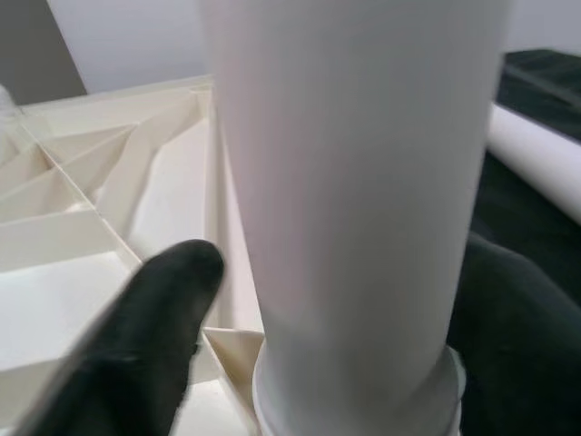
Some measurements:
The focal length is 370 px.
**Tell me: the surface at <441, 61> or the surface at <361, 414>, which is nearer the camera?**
the surface at <441, 61>

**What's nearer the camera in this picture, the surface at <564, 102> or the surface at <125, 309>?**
the surface at <125, 309>

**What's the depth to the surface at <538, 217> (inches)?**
8.5 in

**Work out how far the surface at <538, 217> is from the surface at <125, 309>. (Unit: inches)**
9.2 in

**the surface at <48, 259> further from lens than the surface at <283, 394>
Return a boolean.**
true

